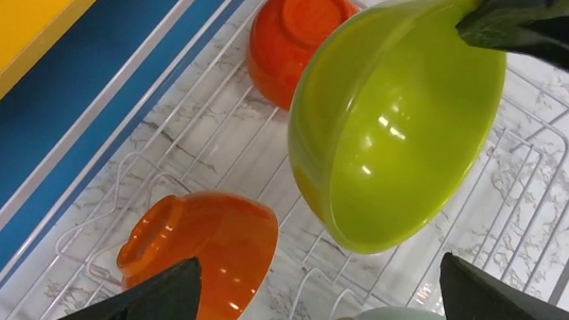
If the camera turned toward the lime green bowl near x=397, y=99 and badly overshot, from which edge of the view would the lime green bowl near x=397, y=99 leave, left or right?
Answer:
left
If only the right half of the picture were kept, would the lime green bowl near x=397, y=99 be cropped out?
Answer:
no
